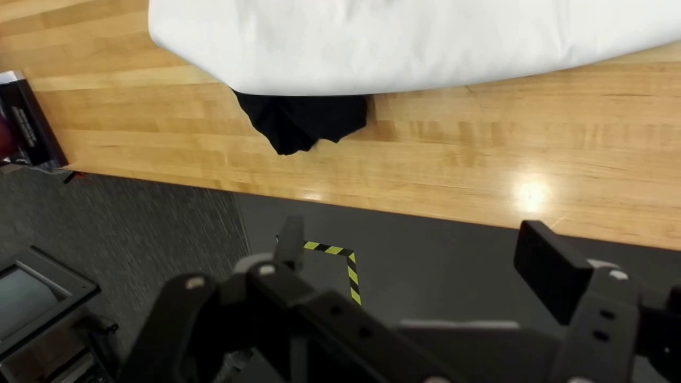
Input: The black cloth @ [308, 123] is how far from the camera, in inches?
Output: The camera is 17.7 inches from the black cloth @ [308, 123].
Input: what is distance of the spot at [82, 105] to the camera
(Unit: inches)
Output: I'd say 28.0 inches.
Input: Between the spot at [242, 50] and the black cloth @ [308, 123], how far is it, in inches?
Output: My estimate is 4.1 inches.
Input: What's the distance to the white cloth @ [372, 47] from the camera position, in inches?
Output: I'd say 14.5 inches.
